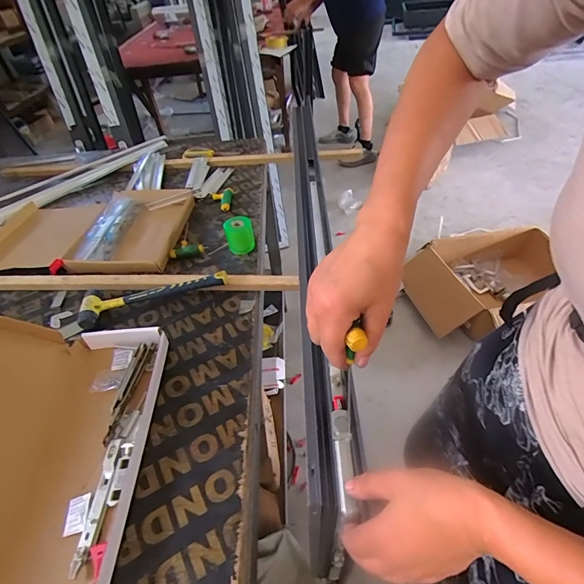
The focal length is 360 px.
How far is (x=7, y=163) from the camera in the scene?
113.5cm

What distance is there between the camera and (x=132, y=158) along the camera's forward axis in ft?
3.525

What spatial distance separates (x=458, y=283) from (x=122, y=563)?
5.717ft

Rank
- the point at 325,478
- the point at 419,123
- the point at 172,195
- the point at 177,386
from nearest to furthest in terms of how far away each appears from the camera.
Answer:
the point at 419,123, the point at 325,478, the point at 177,386, the point at 172,195

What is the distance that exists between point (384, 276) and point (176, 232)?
2.036ft

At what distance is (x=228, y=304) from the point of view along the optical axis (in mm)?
646

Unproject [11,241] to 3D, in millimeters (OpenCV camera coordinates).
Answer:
(-658, -120, 845)

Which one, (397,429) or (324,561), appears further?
(397,429)

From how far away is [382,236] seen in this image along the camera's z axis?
0.300m

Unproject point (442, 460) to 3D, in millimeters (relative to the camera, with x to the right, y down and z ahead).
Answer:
(262, 294, 630)

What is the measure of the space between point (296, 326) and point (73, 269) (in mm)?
1068

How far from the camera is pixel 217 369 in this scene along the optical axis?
54.5 centimetres

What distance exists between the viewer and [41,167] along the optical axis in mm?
1114

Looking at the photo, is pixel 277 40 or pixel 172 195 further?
pixel 277 40

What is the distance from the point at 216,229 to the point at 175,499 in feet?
1.802

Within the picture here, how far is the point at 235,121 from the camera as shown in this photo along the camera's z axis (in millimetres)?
1905

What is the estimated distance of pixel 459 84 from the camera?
32.9 cm

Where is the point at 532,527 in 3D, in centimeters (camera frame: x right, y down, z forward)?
(16.0, 15.7, 24.0)

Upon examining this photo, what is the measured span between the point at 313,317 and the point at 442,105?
230mm

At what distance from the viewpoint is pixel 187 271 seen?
2.348ft

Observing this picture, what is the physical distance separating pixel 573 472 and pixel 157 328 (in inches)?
20.50

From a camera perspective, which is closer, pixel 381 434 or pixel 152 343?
pixel 152 343

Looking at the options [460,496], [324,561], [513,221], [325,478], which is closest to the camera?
[460,496]
